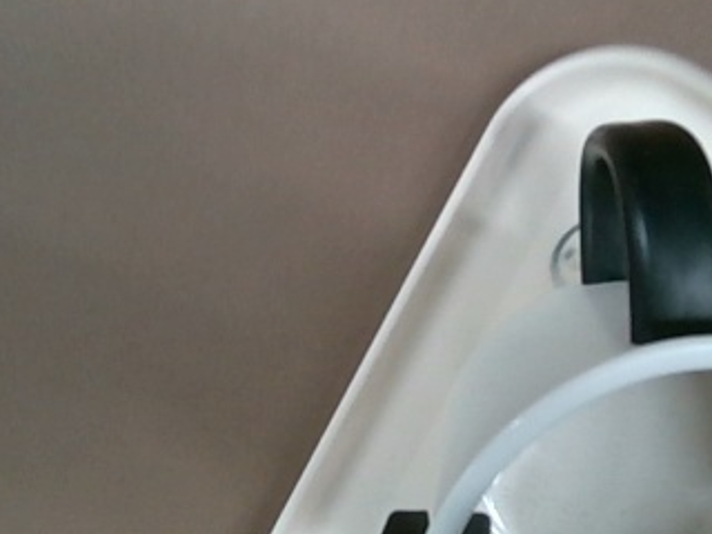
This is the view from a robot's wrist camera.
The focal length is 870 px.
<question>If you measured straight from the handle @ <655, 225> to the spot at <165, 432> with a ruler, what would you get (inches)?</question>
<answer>The actual distance between the handle @ <655, 225> and the spot at <165, 432> is close to 6.5 inches.</answer>
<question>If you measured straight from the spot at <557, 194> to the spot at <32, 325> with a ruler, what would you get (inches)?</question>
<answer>The actual distance between the spot at <557, 194> and the spot at <32, 325> is close to 5.8 inches.</answer>
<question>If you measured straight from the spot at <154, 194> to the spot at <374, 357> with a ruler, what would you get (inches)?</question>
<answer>The actual distance between the spot at <154, 194> and the spot at <374, 357> is close to 2.8 inches.</answer>
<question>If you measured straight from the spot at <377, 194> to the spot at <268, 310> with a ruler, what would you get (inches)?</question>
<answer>The actual distance between the spot at <377, 194> and the spot at <268, 310> is close to 1.7 inches.</answer>
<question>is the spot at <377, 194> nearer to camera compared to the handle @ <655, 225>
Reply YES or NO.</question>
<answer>NO</answer>
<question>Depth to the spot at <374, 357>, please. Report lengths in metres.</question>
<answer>The distance between the lens and the spot at <374, 357> is 0.227 metres.</answer>
